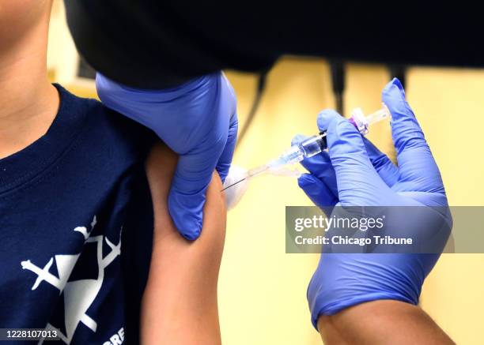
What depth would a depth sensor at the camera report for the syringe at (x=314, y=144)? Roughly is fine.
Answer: 24 inches
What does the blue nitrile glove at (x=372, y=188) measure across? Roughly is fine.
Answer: 4 inches
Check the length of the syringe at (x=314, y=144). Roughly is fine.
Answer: 5 inches
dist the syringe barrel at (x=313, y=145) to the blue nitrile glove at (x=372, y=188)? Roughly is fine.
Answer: 2 inches
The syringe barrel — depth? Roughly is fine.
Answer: 24 inches
